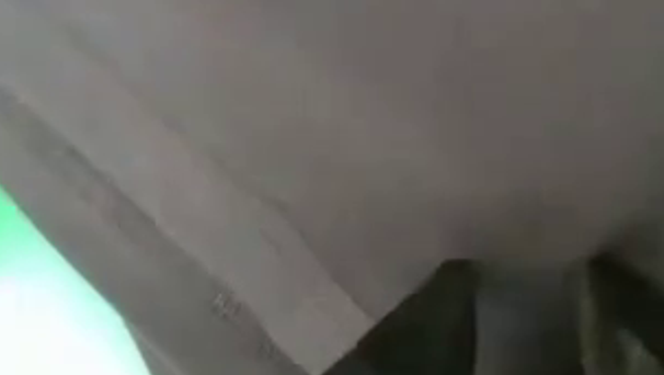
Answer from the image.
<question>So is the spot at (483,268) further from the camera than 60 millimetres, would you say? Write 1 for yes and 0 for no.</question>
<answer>1</answer>
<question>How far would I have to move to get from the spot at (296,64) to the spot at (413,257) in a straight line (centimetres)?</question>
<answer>They're about 3.8 centimetres apart.</answer>
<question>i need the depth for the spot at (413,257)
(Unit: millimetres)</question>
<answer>Close to 123 millimetres.</answer>
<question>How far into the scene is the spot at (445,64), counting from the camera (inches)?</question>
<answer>It's 4.3 inches away.</answer>
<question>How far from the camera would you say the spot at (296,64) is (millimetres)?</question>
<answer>About 121 millimetres from the camera.</answer>
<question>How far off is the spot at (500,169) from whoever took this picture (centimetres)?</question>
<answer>Around 11.0 centimetres.</answer>
